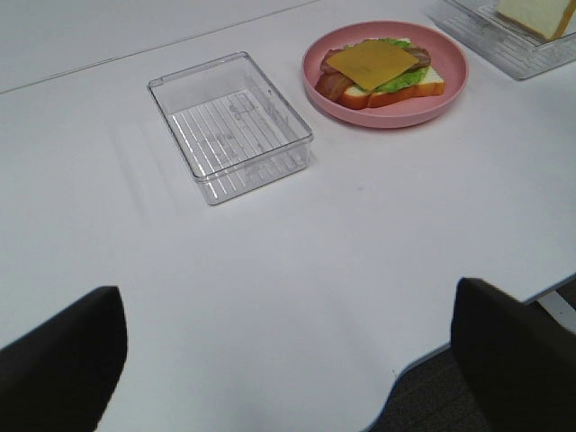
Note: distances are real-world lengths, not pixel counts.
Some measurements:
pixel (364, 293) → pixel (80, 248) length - 279 millimetres
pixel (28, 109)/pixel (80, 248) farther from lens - pixel (28, 109)
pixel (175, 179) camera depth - 499 millimetres
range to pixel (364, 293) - 394 millimetres
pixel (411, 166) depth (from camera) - 492 millimetres
